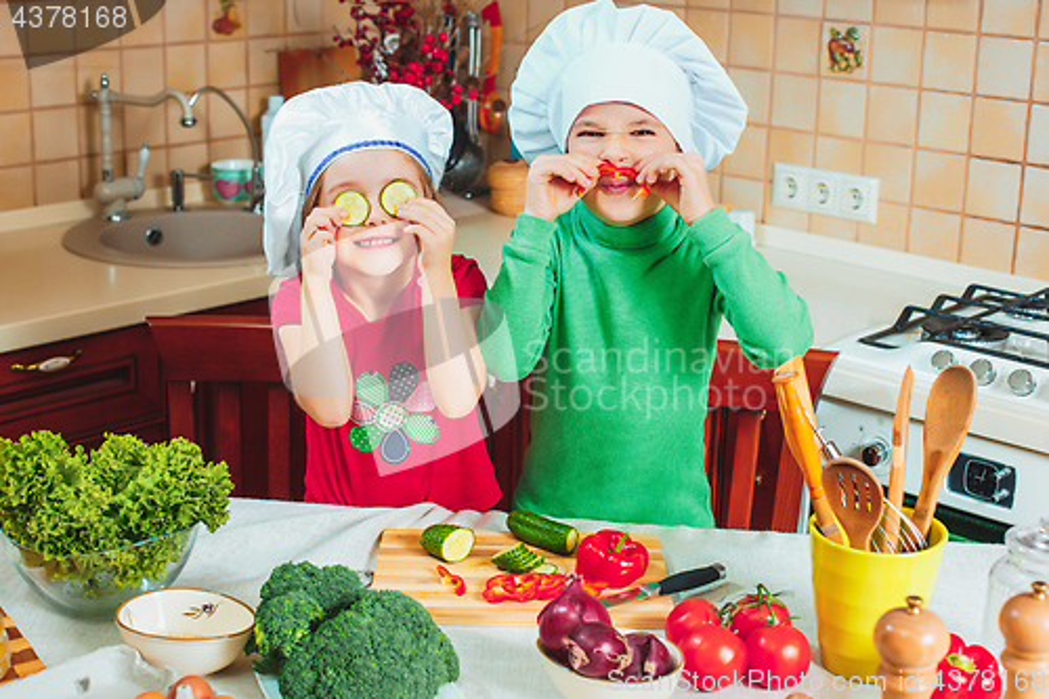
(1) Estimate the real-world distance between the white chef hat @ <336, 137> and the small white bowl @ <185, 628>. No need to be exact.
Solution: Estimated: 2 feet.
